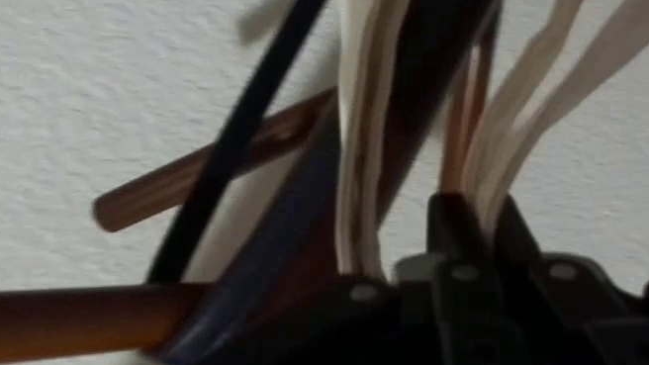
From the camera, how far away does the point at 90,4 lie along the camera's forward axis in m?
0.491

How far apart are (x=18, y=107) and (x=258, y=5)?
0.184m

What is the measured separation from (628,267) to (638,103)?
15.3cm

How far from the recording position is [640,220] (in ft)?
2.029

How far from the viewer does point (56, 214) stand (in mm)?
458

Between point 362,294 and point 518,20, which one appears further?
point 518,20

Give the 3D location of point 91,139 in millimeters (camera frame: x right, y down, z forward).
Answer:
(-151, -28, 475)

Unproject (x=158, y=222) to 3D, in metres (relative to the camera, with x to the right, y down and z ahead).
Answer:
(-0.108, 0.026, 0.479)

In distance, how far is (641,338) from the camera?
0.329 ft

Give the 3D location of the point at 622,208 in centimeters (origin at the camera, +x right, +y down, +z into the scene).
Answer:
(25.5, 2.2, 61.5)

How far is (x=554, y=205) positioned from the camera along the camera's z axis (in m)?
0.590

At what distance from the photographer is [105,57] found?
1.603ft

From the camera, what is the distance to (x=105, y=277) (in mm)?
466

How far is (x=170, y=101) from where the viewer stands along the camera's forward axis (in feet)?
1.644

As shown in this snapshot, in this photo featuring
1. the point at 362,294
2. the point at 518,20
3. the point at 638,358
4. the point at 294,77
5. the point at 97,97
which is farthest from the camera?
the point at 518,20

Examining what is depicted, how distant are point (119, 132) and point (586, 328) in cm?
41.9

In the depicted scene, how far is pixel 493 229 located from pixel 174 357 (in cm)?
11.0

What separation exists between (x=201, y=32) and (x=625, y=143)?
37.8 centimetres

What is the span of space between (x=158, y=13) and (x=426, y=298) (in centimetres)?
42.8

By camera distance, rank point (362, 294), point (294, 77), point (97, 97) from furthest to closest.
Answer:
point (294, 77) > point (97, 97) > point (362, 294)

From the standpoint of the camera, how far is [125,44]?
49.5 centimetres

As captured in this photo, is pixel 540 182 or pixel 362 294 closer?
pixel 362 294
